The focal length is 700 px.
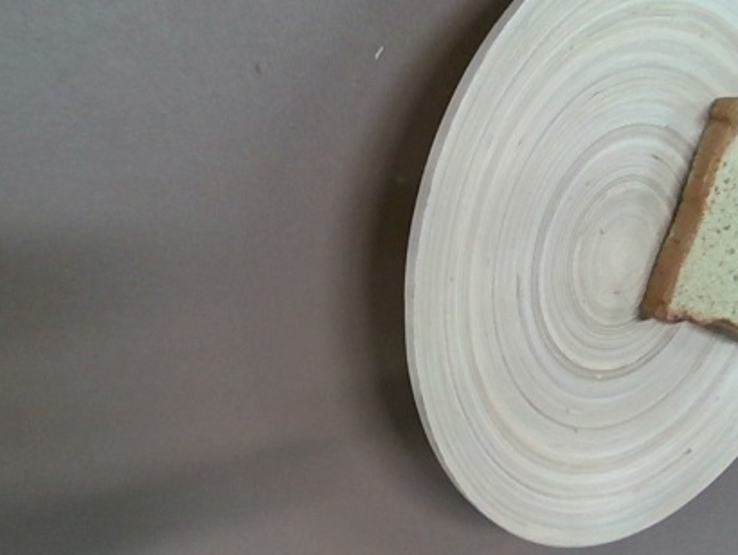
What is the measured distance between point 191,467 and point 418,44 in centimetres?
19.3

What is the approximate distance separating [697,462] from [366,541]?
0.205 meters

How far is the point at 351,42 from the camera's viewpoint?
27.5 cm

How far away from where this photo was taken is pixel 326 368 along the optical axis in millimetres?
298

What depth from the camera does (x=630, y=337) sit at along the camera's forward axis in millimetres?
372

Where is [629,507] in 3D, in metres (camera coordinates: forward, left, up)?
(0.366, -0.142, -0.125)

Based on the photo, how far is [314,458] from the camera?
0.993ft

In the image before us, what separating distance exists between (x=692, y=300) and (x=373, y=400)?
0.587ft

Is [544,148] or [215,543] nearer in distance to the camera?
[215,543]

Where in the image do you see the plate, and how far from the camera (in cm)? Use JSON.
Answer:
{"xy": [539, 350], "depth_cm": 33.5}

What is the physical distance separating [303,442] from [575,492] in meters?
0.149

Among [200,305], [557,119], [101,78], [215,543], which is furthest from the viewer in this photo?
[557,119]

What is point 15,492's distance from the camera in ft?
0.802

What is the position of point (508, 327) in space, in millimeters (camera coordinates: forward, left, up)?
(319, -64, -23)

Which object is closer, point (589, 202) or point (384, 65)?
point (384, 65)

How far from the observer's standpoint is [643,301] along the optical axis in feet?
1.209

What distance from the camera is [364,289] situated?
0.301m

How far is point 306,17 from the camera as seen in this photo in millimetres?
265
